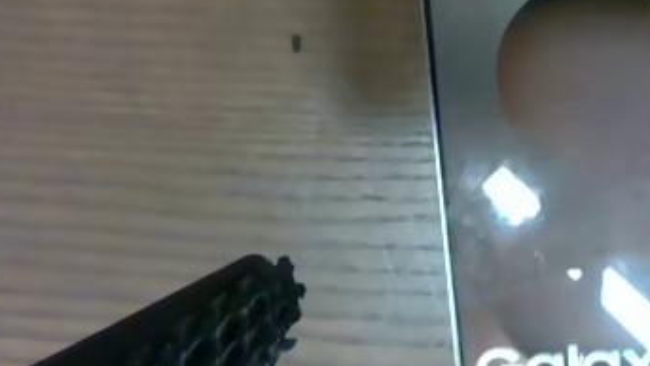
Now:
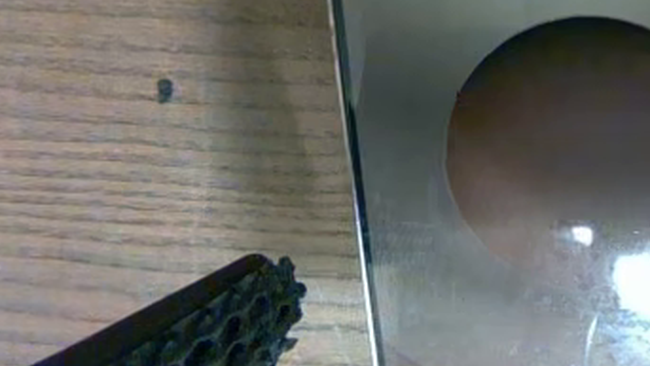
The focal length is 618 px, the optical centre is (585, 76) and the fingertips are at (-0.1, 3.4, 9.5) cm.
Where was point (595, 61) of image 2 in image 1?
[594, 7]
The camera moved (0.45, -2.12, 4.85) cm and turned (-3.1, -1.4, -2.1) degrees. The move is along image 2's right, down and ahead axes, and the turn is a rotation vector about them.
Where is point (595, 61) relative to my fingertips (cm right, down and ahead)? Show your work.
Same point in image 1: (594, 7)
Lens distortion: small
Corrected for the turn = (594, 7) rotated by (3.1, 1.4, 2.1) degrees = (612, -26)
Parallax in y = -26 - 61 = -87 px
Pixels from centre = -26 - 76 = -102 px
Depth = (focal length · move down - pixels from centre · move ahead) / parallax = (618 · (-2.12) - (-102) · 4.85) / (-87) = (-1310.16 - (-494.7)) / (-87) = -815.46 / (-87) = 9.4 cm
Right of the camera = (x - centre x) · depth / focal length = (595 - 585) · 9.4 / 618 = 0.2 cm
Down from the camera = (y - centre y) · depth / focal length = (61 - 76) · 9.4 / 618 = -0.2 cm
From the fingertips = (right, down, depth) - fingertips = (0.2, -0.2, 9.4) - (-0.1, 3.4, 9.5) = (0.3, -3.6, -0.1) cm
Would the fingertips close on that exact spot? no
